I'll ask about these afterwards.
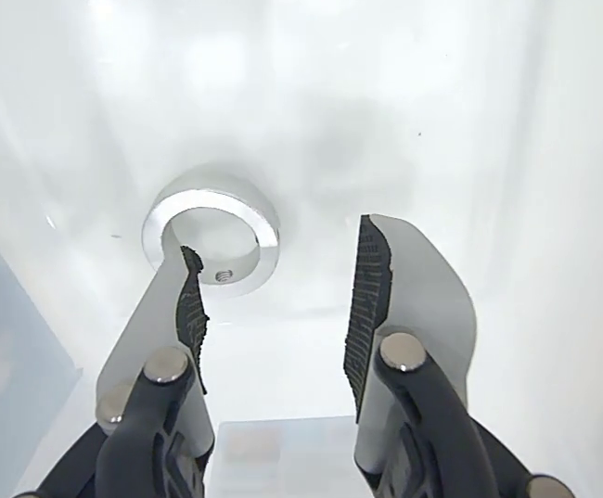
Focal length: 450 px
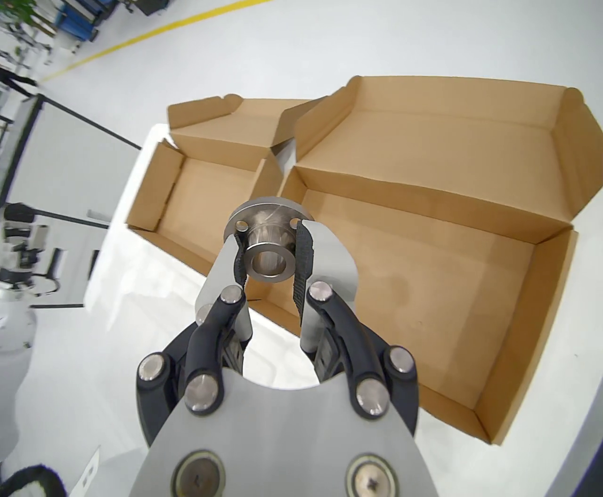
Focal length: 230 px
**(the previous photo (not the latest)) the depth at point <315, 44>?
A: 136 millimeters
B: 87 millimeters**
A

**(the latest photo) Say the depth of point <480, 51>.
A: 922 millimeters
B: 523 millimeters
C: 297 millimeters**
A

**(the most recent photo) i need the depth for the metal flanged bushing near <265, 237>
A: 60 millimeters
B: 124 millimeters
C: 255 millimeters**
B

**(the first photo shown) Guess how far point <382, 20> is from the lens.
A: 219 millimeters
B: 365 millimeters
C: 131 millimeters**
C

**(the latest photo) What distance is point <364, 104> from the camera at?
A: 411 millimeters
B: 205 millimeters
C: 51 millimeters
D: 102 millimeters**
A

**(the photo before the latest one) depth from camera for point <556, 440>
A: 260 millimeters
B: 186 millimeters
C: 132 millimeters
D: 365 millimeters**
A

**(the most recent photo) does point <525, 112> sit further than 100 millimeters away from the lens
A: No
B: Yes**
B

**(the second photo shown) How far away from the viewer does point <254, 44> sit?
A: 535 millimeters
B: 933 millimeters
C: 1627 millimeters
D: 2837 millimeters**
C

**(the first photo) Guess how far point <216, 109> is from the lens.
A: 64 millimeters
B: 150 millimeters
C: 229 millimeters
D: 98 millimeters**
B

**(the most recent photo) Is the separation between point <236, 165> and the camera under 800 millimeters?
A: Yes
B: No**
A

